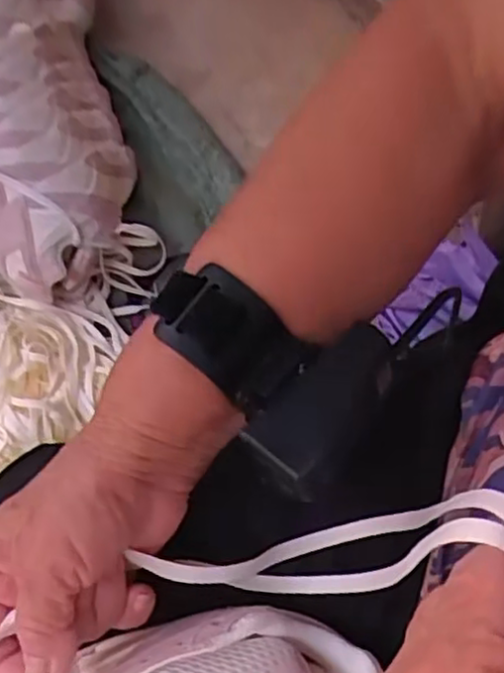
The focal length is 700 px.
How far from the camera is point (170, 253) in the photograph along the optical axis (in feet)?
2.92

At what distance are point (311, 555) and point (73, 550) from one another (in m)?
0.12

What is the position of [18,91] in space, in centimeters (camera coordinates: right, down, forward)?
(-23.2, -22.9, 84.1)

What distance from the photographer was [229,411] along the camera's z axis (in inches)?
11.26

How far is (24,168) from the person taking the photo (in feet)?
2.58

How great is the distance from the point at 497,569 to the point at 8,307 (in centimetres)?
73.3

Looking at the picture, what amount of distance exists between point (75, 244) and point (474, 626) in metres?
0.69

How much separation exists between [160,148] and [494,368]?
2.236ft

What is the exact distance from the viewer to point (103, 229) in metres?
0.80

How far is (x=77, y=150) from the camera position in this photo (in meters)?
0.83

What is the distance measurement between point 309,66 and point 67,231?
1.283 feet

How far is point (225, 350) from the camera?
271 millimetres

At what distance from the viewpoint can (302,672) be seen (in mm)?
289

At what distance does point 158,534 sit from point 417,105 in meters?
0.19

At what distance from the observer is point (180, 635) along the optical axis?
0.28 metres

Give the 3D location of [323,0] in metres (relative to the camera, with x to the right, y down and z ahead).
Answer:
(0.080, -0.325, 0.840)

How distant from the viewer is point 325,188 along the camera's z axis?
0.30 metres

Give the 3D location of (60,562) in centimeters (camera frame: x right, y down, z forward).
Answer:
(-7.0, 8.4, 25.4)
